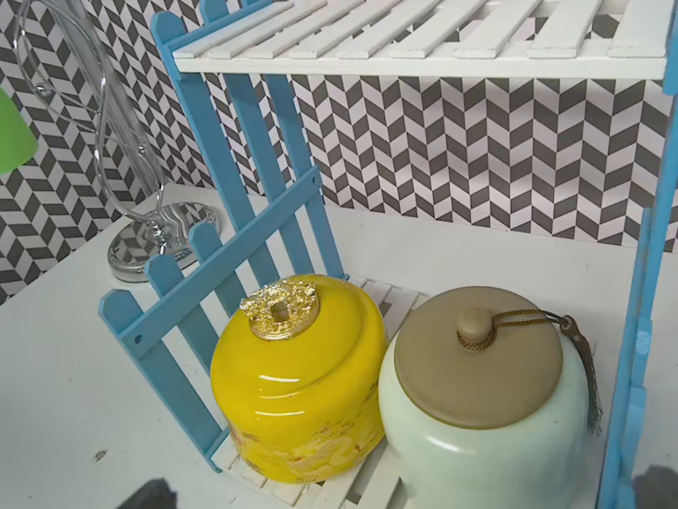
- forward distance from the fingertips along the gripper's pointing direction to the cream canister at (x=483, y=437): 10.8 cm
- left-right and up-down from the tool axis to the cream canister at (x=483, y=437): 5.2 cm to the right, 11.3 cm down
